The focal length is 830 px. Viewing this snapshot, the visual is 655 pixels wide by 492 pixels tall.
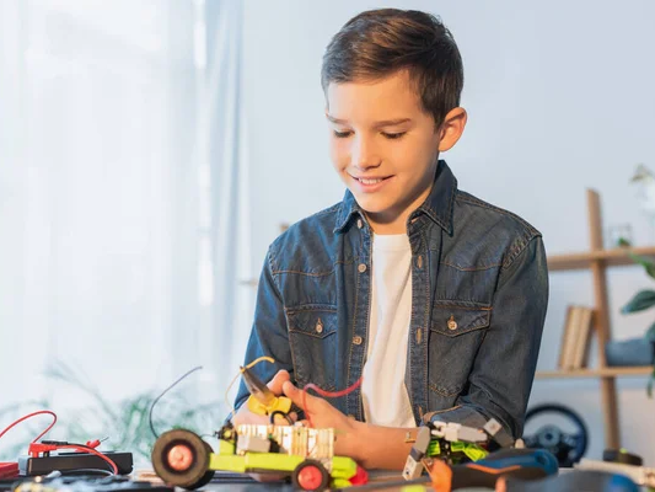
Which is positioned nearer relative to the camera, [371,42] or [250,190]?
[371,42]

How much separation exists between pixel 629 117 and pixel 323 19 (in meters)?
1.61

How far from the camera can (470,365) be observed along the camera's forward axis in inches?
48.8

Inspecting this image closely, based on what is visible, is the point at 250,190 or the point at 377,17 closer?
the point at 377,17

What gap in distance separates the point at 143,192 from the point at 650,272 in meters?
2.09

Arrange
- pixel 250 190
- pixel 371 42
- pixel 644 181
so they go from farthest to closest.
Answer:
pixel 250 190 > pixel 644 181 > pixel 371 42

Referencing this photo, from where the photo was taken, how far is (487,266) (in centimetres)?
125

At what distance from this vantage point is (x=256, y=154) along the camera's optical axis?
4323 millimetres

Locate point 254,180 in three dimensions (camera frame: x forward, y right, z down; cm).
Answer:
(431, -38, -34)

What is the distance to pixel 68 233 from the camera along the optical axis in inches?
124

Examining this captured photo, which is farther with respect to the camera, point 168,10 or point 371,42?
point 168,10

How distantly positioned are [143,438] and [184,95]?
1656mm

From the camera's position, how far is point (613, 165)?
3566mm

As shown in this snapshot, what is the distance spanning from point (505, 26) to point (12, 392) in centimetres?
261

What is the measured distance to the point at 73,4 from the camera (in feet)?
10.9

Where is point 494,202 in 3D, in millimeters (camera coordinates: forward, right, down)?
(3759, 758, -198)

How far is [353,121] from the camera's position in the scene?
3.84 feet

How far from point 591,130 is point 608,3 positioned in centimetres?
57

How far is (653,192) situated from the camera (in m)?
3.33

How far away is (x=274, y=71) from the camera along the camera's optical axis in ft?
14.3

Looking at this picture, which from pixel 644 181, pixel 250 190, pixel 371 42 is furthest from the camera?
pixel 250 190

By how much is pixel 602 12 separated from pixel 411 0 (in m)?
0.92

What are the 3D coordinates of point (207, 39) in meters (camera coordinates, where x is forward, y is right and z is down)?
(4.16, -0.60, -1.03)
